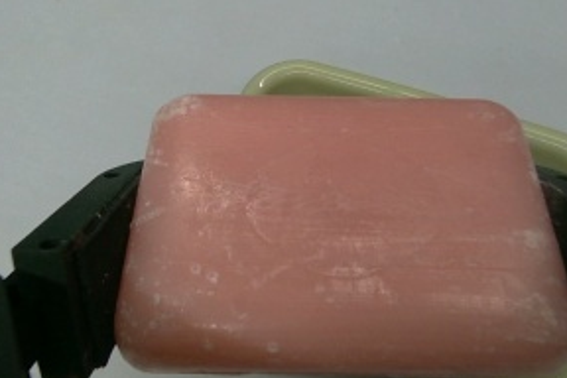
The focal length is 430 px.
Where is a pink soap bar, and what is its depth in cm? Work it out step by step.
Location: (343, 251)
Opposite edges: (132, 231), (553, 239)
Size in the image = sqrt((553 - 132)^2 + (239 - 231)^2) = 421 px
Actual size: about 7.0 cm
Distance from the camera = focal length * actual size / size in the image = 430 * 7.0 / 421 = 7.1 cm
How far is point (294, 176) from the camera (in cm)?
7.5
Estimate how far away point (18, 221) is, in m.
0.173
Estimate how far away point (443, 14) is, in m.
0.201
